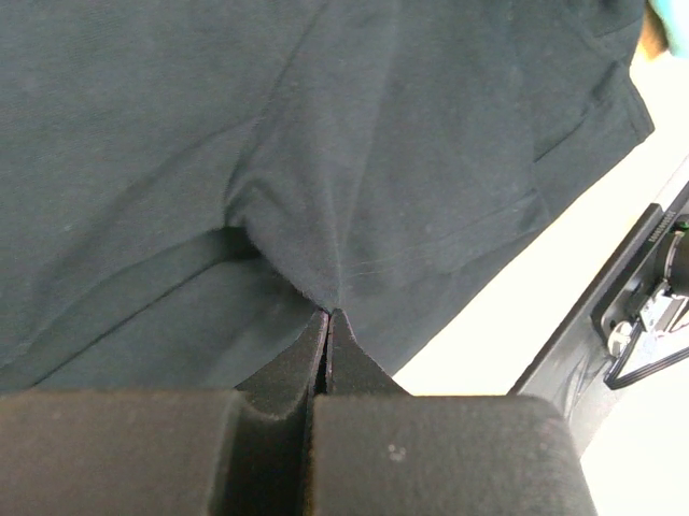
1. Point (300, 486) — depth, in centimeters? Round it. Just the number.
6
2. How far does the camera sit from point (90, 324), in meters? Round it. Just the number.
0.14
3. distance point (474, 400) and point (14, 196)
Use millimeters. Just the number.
130
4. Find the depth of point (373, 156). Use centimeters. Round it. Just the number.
16
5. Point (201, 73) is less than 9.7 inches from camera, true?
Yes.
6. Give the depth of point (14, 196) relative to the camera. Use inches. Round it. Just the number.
4
